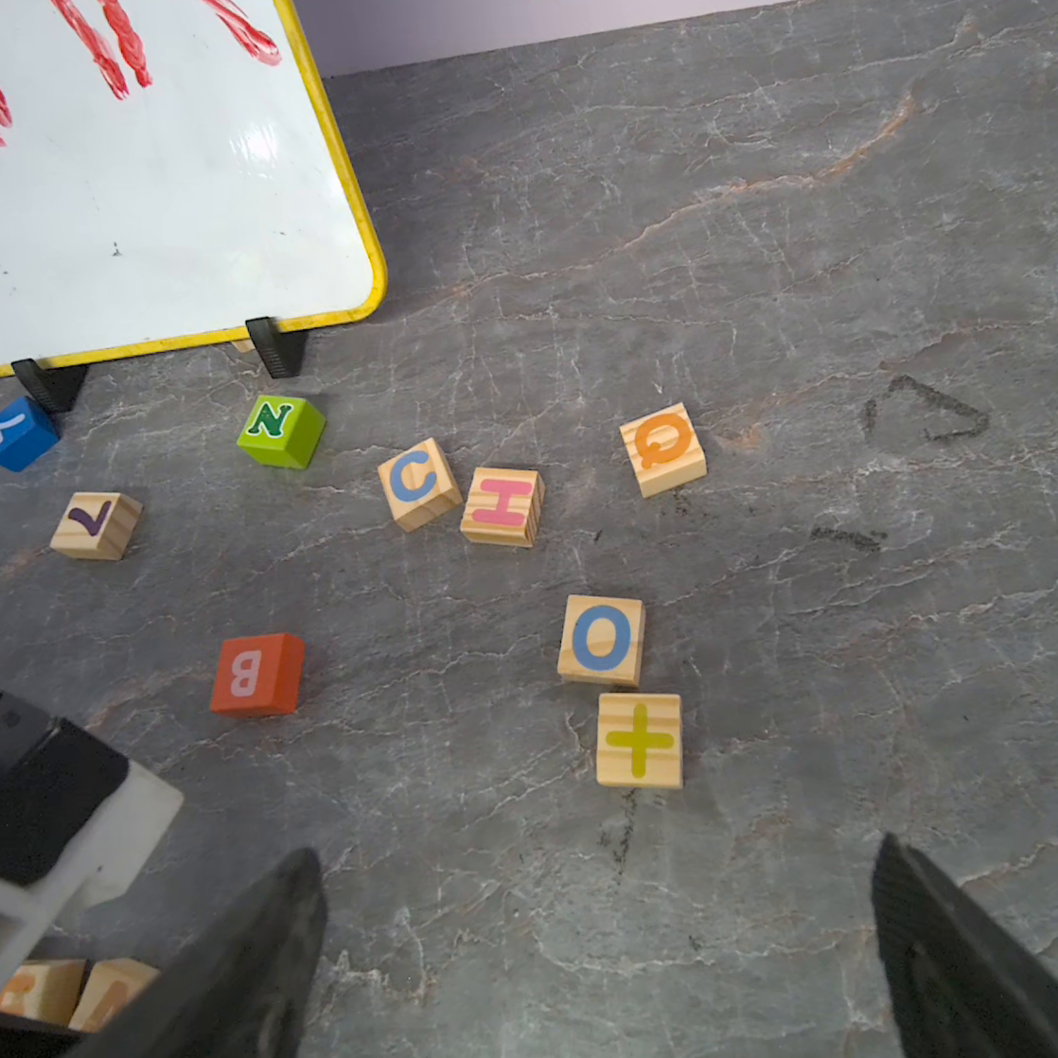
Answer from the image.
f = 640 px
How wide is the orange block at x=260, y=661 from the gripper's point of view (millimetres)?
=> About 36 mm, judging by the image.
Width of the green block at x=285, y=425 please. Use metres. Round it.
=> Looks like 0.03 m.
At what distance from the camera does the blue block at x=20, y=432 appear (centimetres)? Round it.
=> 35 cm or so.
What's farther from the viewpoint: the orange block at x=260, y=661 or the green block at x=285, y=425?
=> Looks like the green block.
